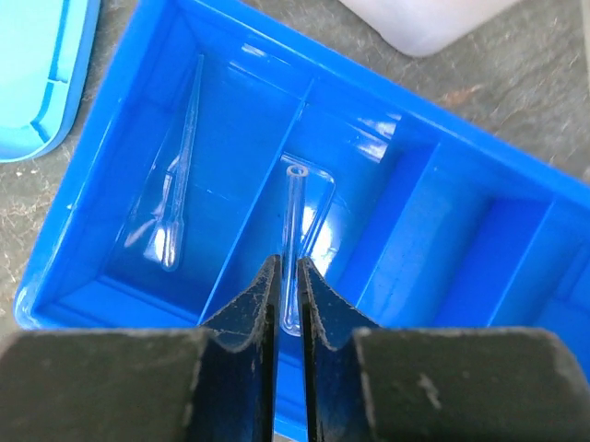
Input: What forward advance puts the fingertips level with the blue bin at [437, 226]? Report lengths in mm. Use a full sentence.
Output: Depth-wise, along the approach, the blue bin at [437, 226] lies in front of the fingers by 91 mm.
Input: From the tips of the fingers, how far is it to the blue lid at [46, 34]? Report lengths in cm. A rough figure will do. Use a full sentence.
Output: Distance from the claw tips to the blue lid at [46, 34] is estimated at 24 cm.
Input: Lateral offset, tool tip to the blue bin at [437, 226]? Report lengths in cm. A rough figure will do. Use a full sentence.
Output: The lateral offset of the blue bin at [437, 226] from the gripper fingertips is 11 cm right.
